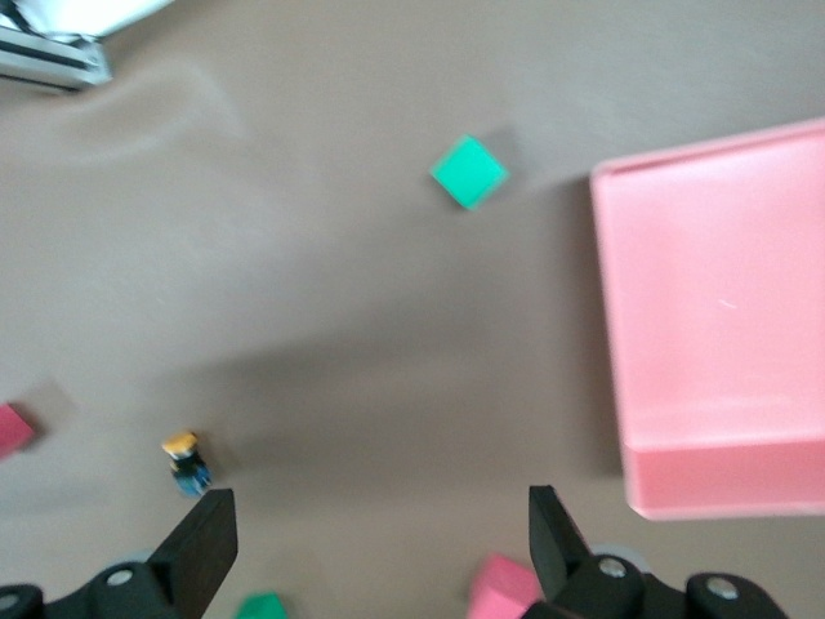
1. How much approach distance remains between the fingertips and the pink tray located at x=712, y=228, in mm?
~318 millimeters.
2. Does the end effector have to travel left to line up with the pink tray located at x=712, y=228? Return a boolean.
False
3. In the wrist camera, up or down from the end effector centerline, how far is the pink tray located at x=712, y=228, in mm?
Up by 102 millimeters.
